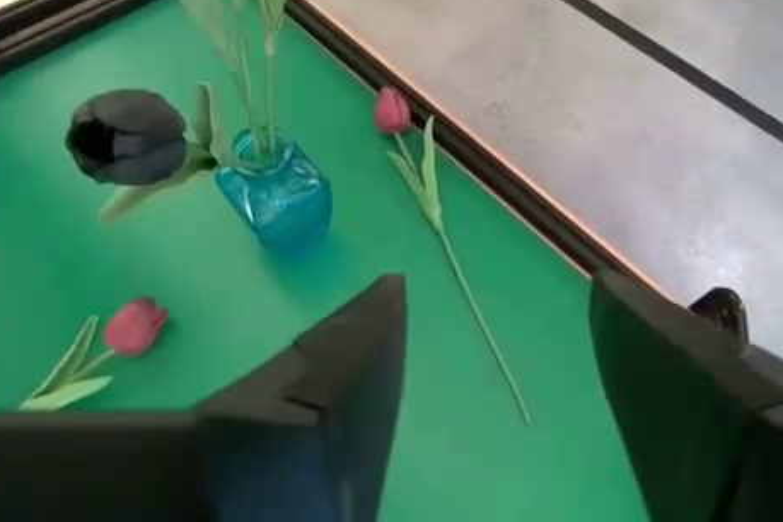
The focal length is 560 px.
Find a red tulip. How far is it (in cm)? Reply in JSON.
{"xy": [394, 115], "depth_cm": 53.9}
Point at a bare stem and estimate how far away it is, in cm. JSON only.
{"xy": [512, 382], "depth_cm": 44.7}
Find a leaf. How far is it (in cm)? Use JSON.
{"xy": [84, 388], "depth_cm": 41.4}
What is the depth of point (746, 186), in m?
1.560
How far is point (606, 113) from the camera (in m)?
1.673
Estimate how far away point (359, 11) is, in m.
1.863
